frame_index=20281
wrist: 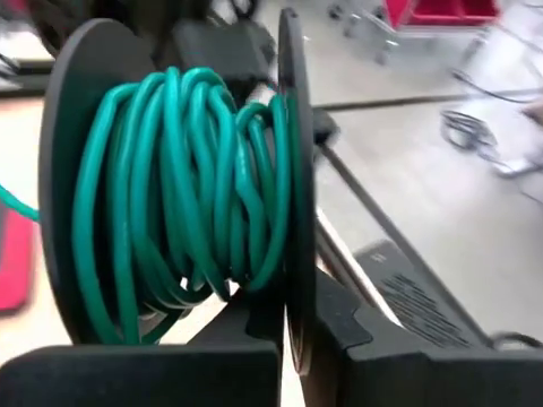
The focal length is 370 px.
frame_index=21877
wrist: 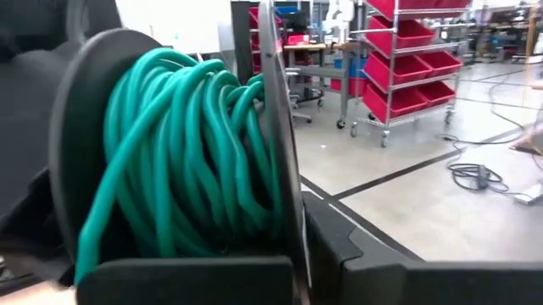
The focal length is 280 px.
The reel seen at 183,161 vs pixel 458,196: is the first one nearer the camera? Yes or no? Yes.
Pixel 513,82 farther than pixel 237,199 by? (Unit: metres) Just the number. 4.29
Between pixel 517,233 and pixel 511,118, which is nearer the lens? pixel 517,233
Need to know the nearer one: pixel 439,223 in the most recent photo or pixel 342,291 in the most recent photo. pixel 342,291 in the most recent photo
